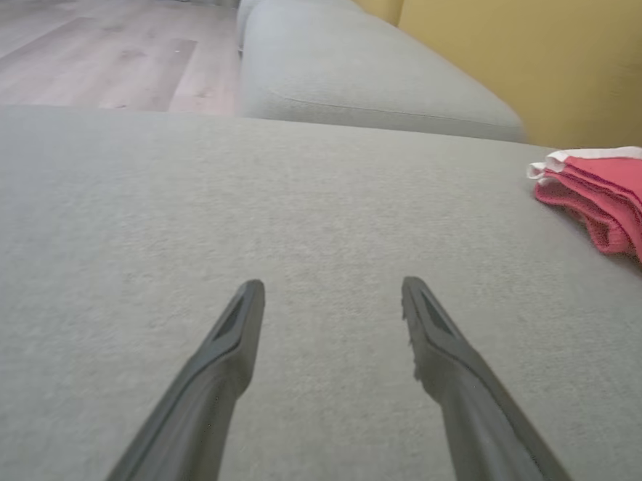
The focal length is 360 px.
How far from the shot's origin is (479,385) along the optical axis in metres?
0.070

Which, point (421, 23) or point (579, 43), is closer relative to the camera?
point (579, 43)

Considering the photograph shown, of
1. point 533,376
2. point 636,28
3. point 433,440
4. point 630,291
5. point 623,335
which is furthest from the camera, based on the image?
point 636,28

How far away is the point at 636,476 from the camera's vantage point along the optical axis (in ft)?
0.511

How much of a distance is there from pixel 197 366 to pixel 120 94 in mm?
1565

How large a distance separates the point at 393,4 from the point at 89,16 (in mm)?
1912

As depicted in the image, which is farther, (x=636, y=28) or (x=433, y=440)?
(x=636, y=28)

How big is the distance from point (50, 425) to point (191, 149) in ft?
0.763

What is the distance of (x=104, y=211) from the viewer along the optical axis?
232mm

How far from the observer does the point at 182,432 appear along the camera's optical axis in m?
0.060

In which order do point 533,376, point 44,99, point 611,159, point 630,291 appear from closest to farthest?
point 533,376, point 630,291, point 611,159, point 44,99

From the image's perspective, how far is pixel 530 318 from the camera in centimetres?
21.2

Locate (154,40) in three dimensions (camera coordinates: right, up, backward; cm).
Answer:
(-91.4, 109.8, -199.3)

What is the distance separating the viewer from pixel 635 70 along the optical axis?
58.1cm

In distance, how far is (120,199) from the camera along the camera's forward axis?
243 millimetres

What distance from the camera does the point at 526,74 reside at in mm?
780

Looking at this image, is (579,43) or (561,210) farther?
(579,43)

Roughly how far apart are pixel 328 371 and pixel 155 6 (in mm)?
3415

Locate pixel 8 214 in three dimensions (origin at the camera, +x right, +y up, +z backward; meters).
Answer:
(-0.194, 0.016, -0.220)

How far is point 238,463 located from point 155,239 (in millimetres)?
138

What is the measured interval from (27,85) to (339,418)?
1693 millimetres

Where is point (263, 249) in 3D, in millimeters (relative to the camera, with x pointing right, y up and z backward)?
(-36, -6, -223)

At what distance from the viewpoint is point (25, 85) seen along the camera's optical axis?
1291 millimetres
